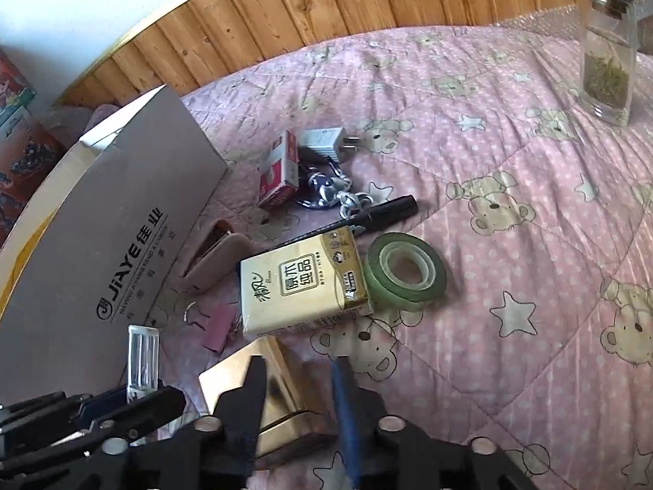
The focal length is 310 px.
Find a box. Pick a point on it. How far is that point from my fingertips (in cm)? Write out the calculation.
Where the fingertips would meet: at (300, 370), depth ≈ 12.9 cm
Box: at (310, 283), depth ≈ 17.2 cm
Ahead = object depth − fingertip depth = 17.2 − 12.9 = 4.3 cm
Right of the fingertips ≈ 0.6 cm
Down from the fingertips ≈ -3.7 cm
Straight-line distance = √(ahead² + right² + down²) = √(4.3² + 0.6² + (-3.7)²) = 5.7 cm
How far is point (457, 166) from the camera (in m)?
0.202
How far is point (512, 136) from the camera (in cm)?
19.4
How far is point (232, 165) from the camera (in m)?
0.322
